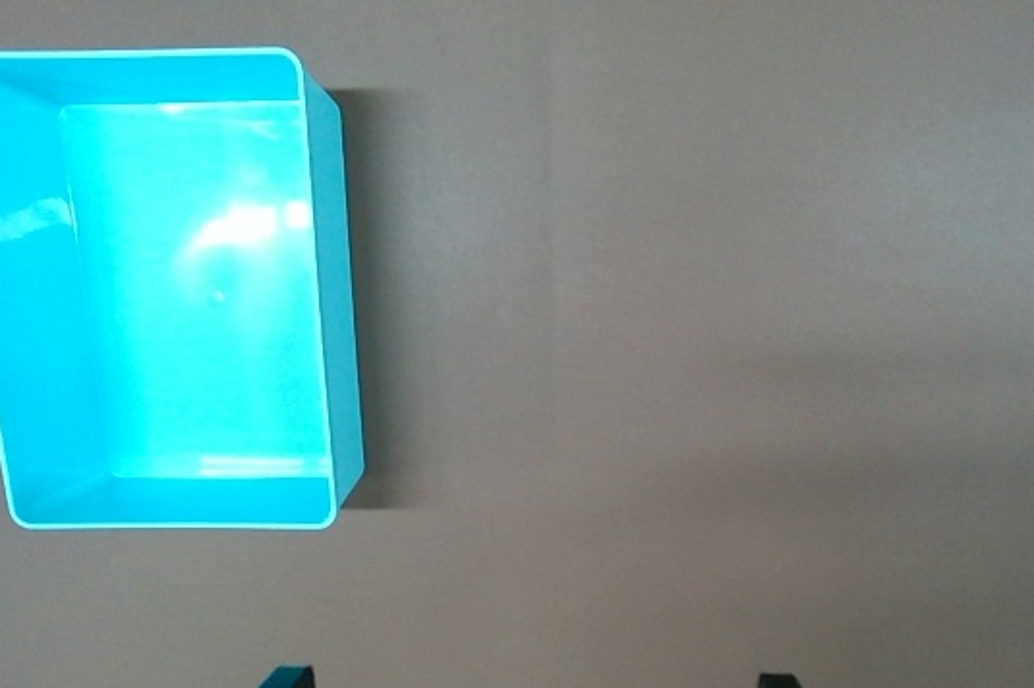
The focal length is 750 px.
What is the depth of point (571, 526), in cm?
64.0
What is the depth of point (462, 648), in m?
0.666
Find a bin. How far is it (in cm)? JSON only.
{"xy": [337, 290], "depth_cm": 55.9}
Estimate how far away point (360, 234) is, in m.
0.593
